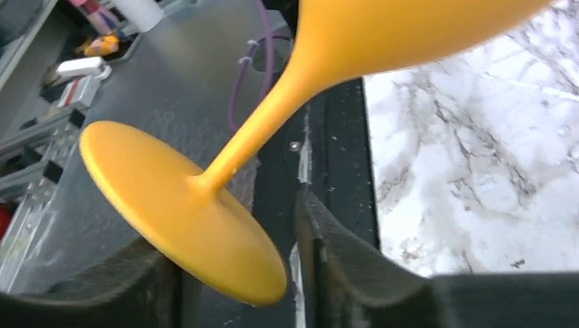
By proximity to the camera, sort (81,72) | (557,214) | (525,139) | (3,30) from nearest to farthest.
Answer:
(557,214), (525,139), (81,72), (3,30)

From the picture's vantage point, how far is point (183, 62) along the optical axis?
696mm

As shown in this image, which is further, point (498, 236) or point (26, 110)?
point (26, 110)

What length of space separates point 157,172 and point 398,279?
69 mm

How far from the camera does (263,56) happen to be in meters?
0.59

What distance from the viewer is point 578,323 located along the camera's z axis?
0.108ft

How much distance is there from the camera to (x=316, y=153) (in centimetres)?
44.4

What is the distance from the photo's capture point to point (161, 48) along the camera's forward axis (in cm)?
76.6

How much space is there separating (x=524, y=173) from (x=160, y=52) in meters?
0.63

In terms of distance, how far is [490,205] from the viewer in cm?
33.2

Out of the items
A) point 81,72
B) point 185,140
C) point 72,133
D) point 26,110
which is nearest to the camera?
point 185,140

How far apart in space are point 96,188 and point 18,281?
15.8cm

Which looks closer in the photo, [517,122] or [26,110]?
[517,122]

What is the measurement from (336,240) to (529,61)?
1.194 ft

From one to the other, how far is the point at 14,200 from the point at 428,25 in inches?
32.18

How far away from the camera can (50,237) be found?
599mm

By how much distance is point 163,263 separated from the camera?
98 millimetres

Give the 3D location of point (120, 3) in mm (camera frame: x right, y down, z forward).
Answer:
(-324, -306, 796)

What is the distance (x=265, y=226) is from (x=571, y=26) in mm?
329

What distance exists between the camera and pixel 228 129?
0.54 meters

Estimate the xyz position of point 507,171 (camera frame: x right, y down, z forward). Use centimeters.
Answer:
(16.7, 0.5, 34.0)

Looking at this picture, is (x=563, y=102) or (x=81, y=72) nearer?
(x=563, y=102)

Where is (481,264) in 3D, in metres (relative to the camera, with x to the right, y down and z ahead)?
(0.134, 0.070, 0.312)
